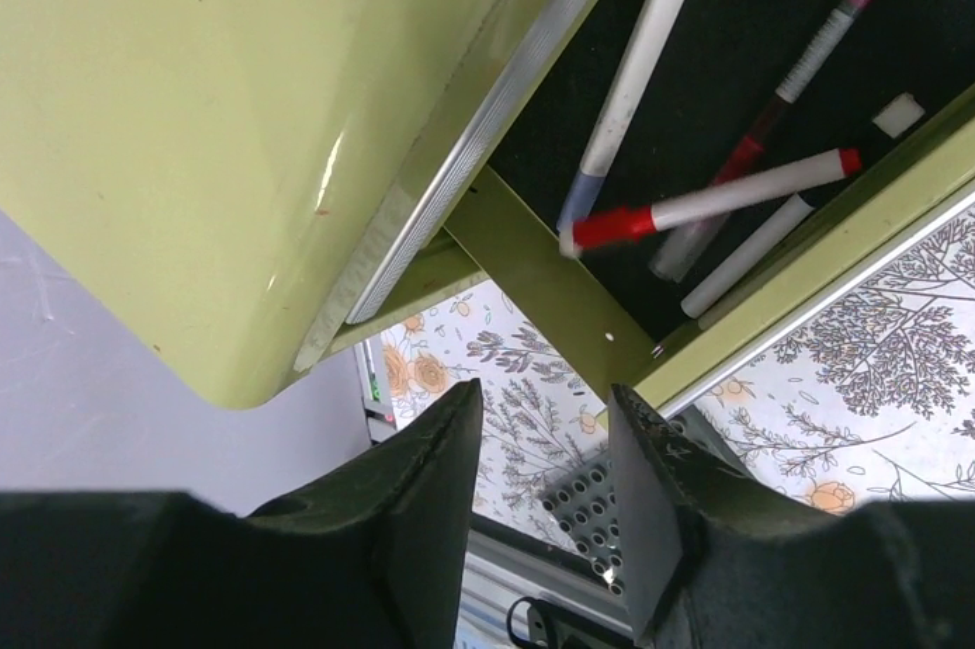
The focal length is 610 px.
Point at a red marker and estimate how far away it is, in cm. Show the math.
Position in the image: (625, 224)
Endpoints: (560, 243), (857, 155)
Size in the image = √((857 − 560)² + (243 − 155)²) = 310 px
Real size ≈ 11.3 cm
Distance from the camera = focal length × real size / size in the image = 610 × 11.3 / 310 = 22.2 cm
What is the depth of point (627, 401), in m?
0.124
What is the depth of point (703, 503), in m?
0.075
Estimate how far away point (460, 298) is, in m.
0.361
